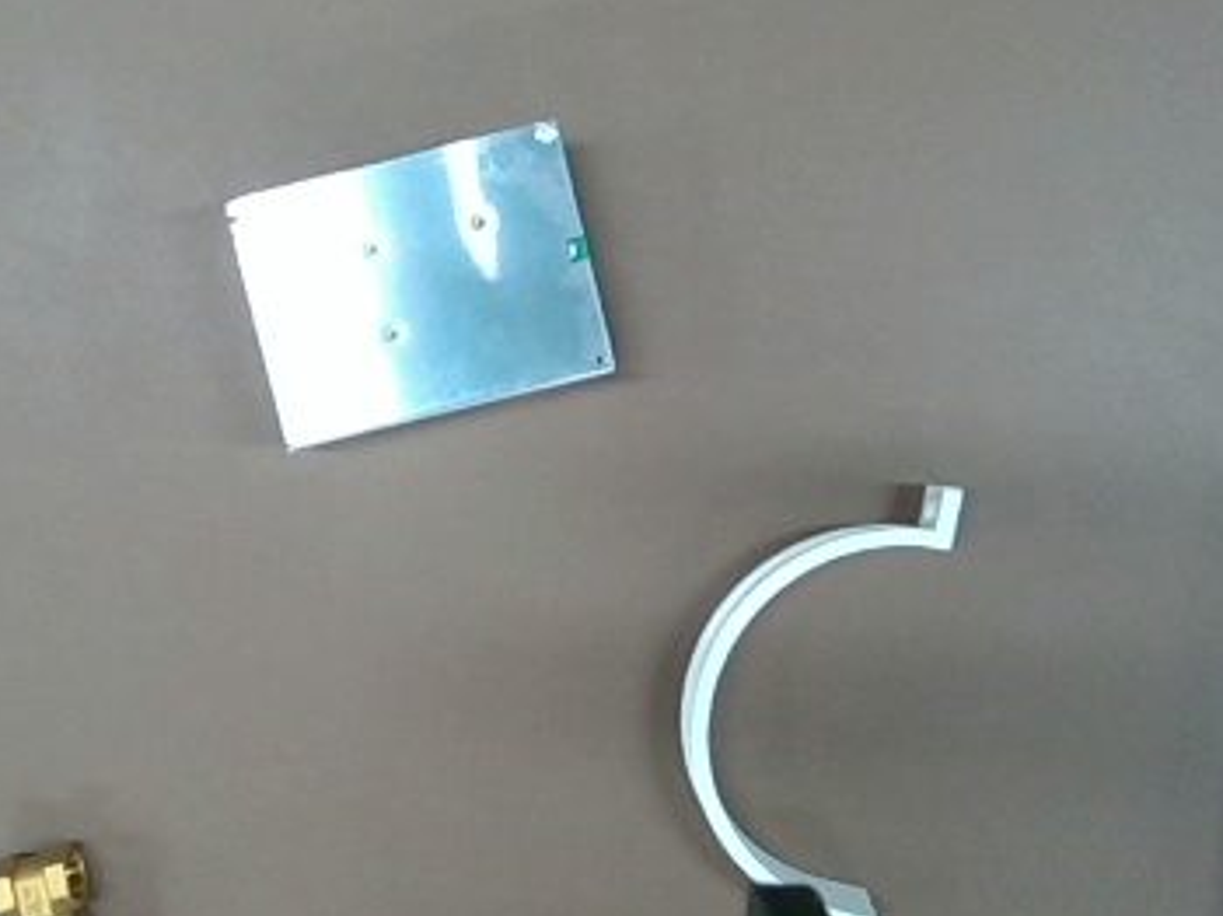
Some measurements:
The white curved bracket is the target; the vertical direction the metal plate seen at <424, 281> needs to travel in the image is down.
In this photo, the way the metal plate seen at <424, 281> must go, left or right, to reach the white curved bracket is right.
